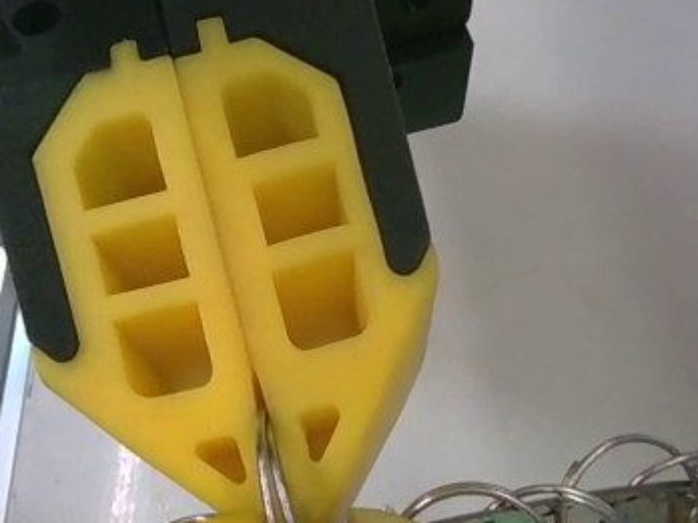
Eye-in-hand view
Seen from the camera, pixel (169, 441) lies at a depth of 9 cm.
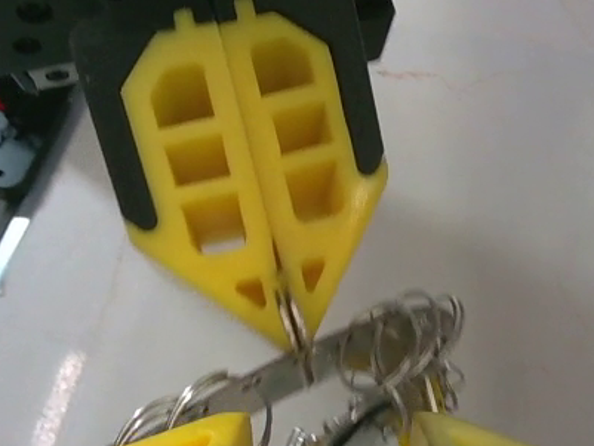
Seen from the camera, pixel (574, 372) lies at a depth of 29 cm.
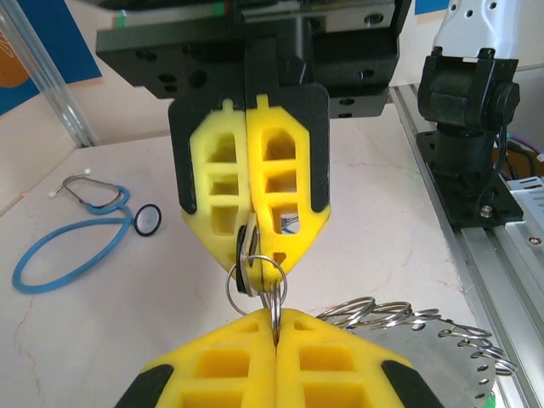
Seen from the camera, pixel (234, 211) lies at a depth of 12 cm.
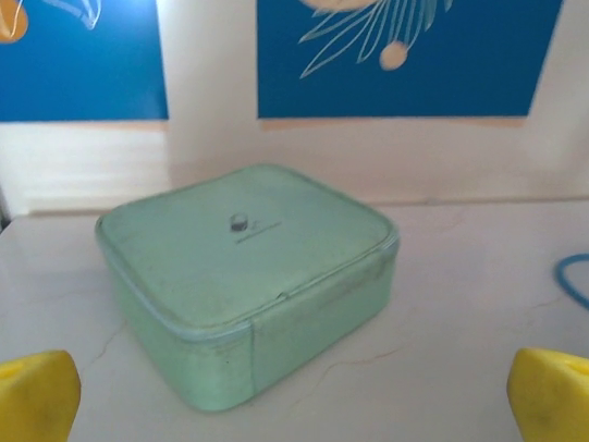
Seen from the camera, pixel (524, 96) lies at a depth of 64 cm.
